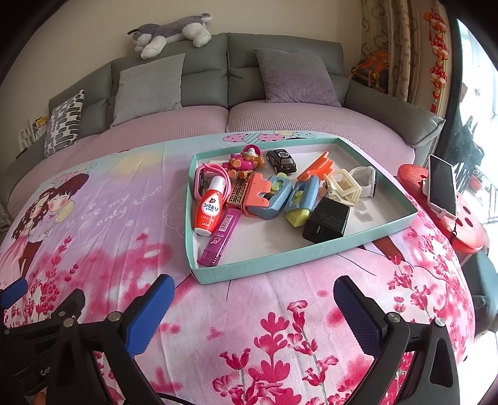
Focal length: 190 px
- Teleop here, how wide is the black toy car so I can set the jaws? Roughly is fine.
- 3 centimetres.
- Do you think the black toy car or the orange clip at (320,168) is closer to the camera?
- The orange clip.
